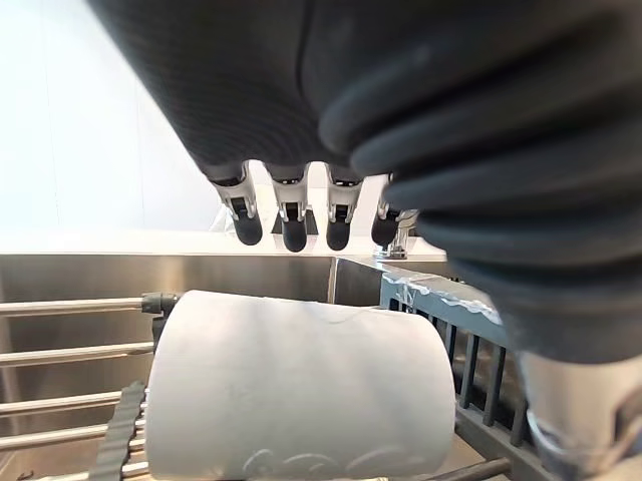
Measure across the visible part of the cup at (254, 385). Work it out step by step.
Actual size: about 9.4 cm
Edge pixels: (147, 385), (452, 385)
Size in pixels = 452 - 147 = 305 px
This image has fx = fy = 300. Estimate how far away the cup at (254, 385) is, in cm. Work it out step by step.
Distance = focal length * actual size / size in pixels = 300 * 9.4 / 305 = 9.2 cm
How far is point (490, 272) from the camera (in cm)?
6.7
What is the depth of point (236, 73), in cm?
6.2
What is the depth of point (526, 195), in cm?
5.4
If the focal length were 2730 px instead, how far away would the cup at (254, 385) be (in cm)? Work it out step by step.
Distance = focal length * actual size / size in pixels = 2730 * 9.4 / 305 = 84.1 cm
